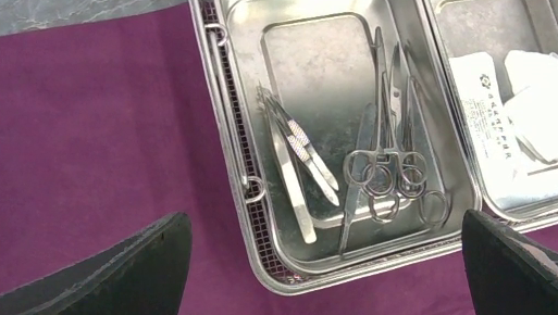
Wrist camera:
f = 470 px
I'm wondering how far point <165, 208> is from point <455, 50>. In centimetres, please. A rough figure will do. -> Just about 28 centimetres.
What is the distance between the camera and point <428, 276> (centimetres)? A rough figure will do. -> 37 centimetres, roughly.
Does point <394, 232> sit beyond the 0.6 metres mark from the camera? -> No
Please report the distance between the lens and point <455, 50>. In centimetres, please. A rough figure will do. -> That's 40 centimetres.
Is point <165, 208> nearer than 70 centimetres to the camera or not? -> Yes
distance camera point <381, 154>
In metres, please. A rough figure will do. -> Point <381, 154> sits about 0.37 metres away.
